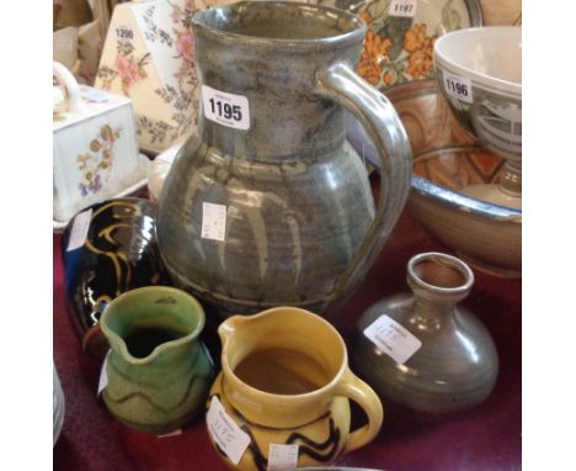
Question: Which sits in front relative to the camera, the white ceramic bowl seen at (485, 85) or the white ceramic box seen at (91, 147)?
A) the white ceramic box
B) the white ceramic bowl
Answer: B) the white ceramic bowl

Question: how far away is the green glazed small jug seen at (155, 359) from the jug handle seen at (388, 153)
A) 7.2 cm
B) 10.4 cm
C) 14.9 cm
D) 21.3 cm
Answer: D) 21.3 cm

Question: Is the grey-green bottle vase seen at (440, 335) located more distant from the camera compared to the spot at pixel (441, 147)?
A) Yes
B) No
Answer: B) No

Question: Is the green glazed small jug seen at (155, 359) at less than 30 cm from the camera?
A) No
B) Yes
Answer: A) No

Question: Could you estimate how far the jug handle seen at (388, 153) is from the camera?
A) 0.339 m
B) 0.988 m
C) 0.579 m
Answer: C) 0.579 m

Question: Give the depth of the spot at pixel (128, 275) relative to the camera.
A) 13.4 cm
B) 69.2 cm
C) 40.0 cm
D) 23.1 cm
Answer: B) 69.2 cm

